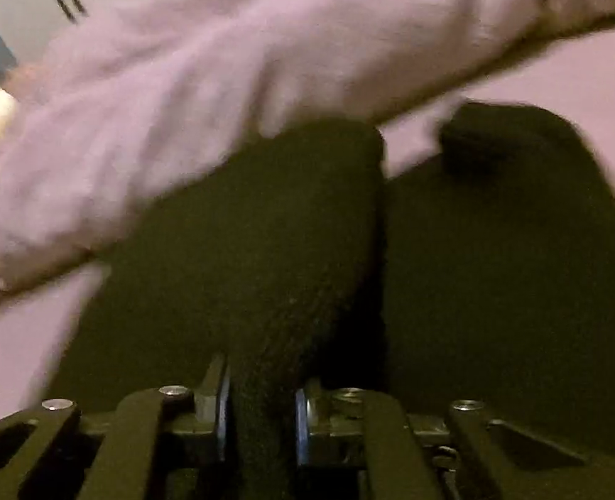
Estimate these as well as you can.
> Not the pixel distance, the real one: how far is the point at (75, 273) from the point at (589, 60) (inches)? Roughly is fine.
Close to 21 inches.
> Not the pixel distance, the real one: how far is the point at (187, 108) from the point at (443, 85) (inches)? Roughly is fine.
Close to 9 inches.
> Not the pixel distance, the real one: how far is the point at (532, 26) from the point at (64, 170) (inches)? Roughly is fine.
Close to 18 inches.
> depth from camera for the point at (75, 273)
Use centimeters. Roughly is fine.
The point at (75, 273) sits about 51 centimeters away.
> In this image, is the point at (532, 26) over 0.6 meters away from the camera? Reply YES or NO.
NO.
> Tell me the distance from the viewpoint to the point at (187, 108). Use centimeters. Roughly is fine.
Its depth is about 46 centimeters.
